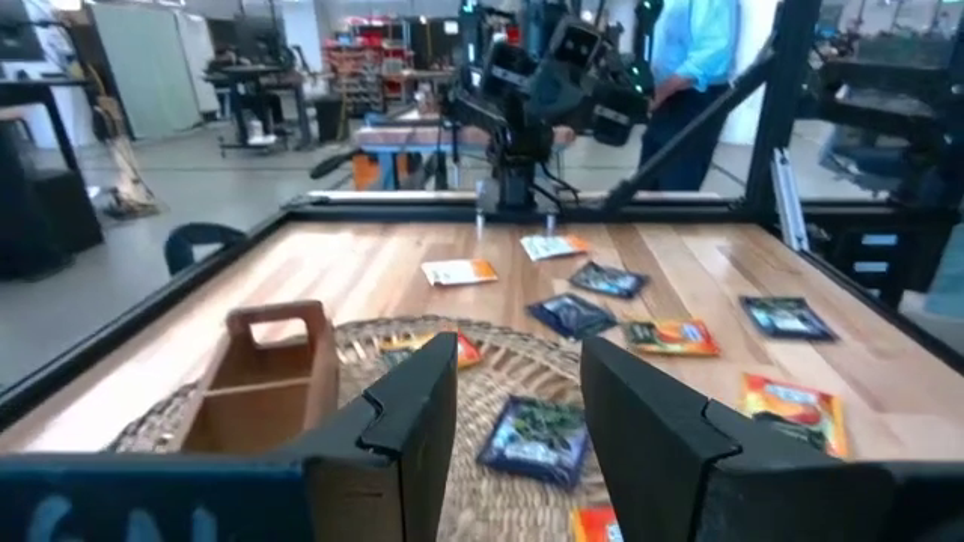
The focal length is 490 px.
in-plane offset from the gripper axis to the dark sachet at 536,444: Right: 2cm; down: 15cm.
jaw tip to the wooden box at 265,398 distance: 26cm.
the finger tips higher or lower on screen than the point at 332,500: Higher.
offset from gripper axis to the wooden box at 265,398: Left: 15cm; down: 13cm.
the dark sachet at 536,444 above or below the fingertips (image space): Below.
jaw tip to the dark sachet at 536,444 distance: 22cm.
